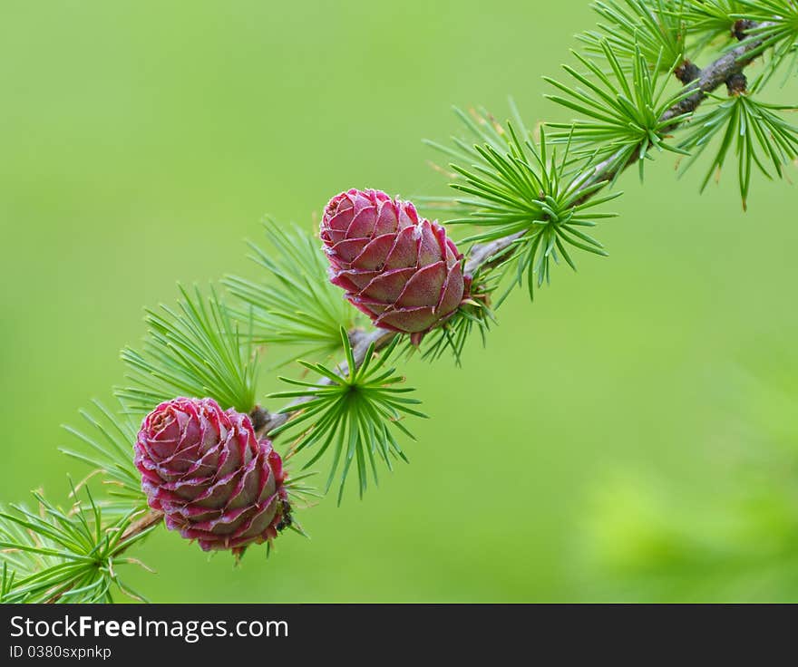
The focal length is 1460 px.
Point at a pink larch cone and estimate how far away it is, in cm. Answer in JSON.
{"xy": [210, 474], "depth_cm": 20.9}
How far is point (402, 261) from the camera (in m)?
0.210
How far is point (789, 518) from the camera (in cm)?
28.0
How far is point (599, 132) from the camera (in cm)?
21.9
